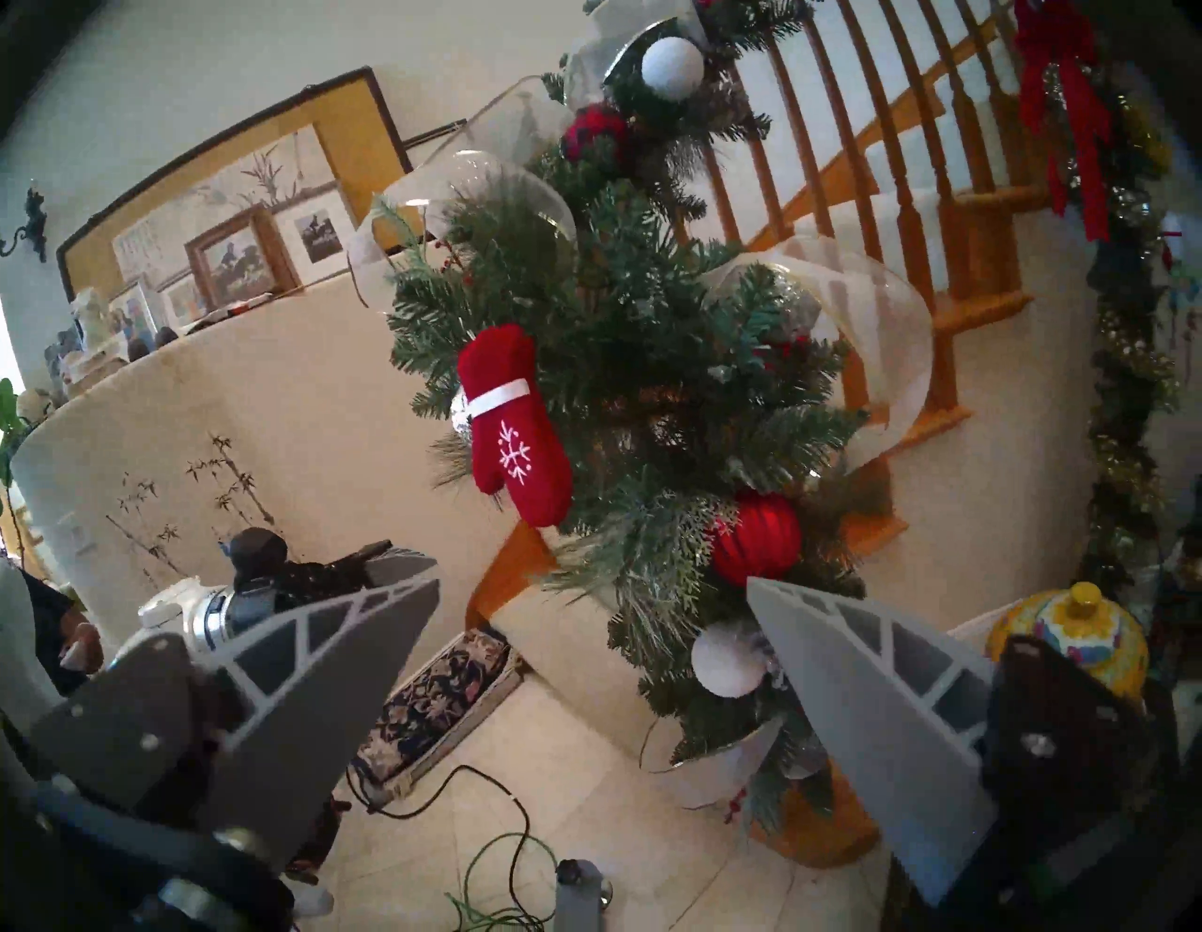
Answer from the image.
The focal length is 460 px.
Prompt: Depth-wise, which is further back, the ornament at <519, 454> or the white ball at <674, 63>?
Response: Between the ornament at <519, 454> and the white ball at <674, 63>, the greater distance from the camera belongs to the white ball.

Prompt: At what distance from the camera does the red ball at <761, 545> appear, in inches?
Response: In camera coordinates, the red ball at <761, 545> has a depth of 12.7 in.

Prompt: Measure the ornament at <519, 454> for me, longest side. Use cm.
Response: Judging from the image, the ornament at <519, 454> is about 12.5 cm long.

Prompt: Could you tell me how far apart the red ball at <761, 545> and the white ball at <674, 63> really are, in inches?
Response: The actual distance between the red ball at <761, 545> and the white ball at <674, 63> is close to 20.0 in.

